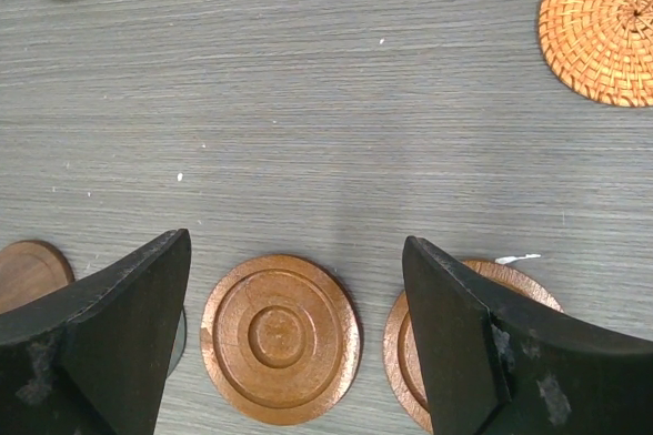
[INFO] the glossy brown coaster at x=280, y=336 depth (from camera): 31.9 centimetres
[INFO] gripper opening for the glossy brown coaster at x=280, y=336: 10.9 centimetres
